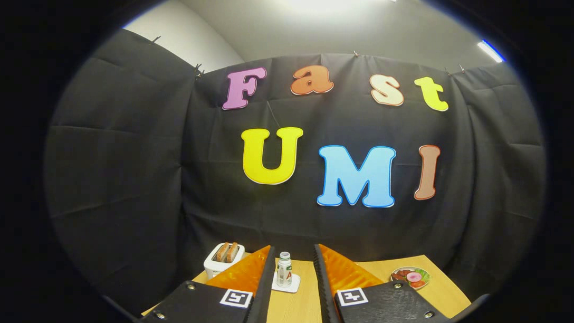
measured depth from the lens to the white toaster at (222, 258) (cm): 45.8
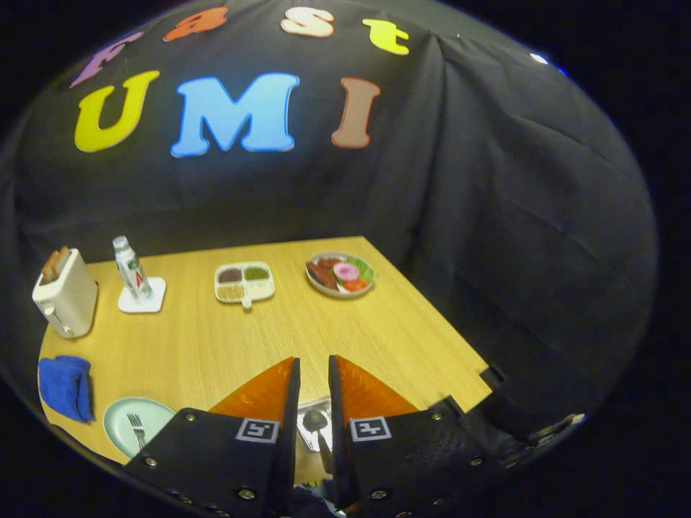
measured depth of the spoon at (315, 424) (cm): 27.9
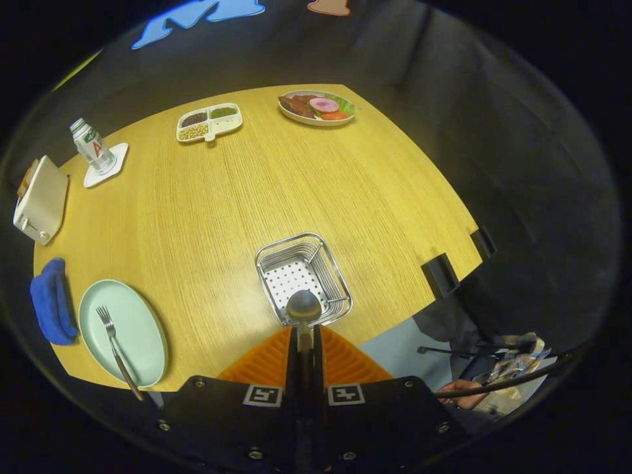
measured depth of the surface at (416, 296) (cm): 29.3
